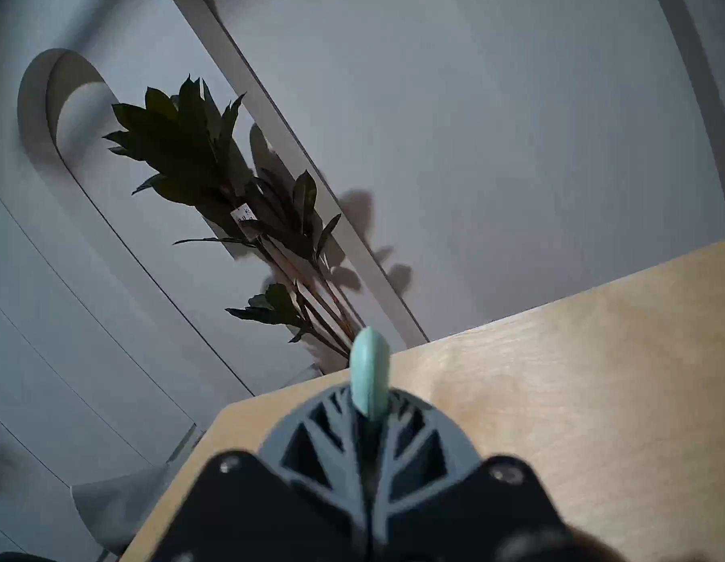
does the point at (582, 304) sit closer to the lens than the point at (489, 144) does yes
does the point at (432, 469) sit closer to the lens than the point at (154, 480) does yes
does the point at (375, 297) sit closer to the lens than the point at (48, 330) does yes
